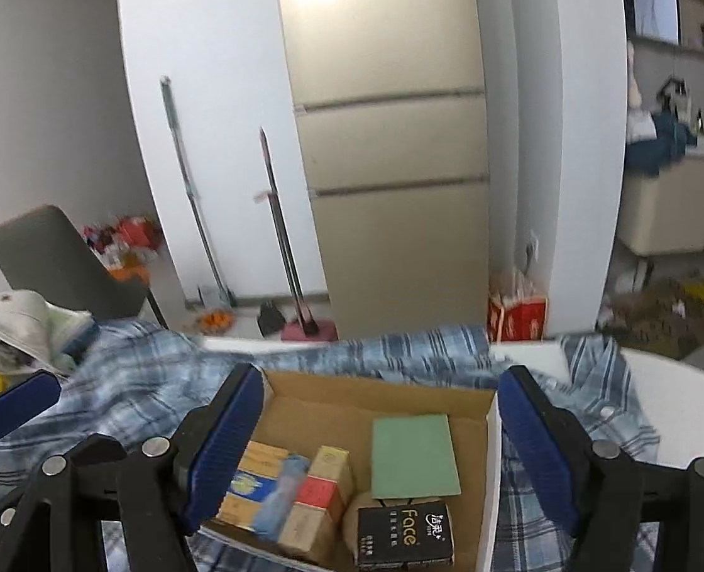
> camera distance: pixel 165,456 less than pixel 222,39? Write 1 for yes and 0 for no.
1
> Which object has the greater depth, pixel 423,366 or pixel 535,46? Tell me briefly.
Looks like pixel 535,46.
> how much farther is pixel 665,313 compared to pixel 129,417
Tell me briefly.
100.4 cm farther.
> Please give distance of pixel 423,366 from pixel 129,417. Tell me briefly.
Around 34.4 cm, point to point.
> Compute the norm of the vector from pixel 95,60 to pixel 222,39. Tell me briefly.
Around 212.4 cm, point to point.
